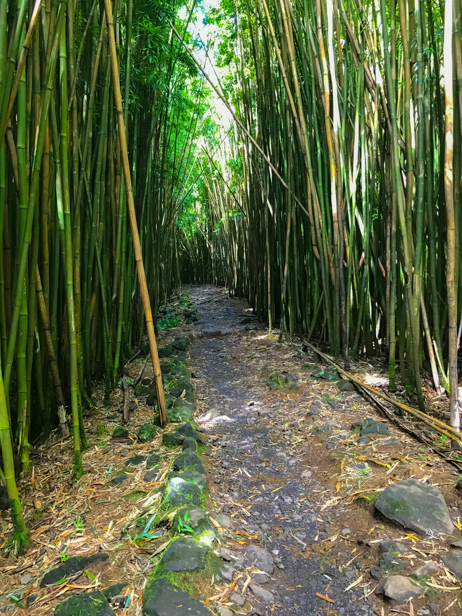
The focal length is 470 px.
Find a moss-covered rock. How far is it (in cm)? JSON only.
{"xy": [71, 567], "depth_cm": 193.1}
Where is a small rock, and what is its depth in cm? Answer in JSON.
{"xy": [416, 507], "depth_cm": 219.1}
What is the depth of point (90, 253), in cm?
319.4
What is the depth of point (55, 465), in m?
2.718
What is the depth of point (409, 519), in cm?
215.0
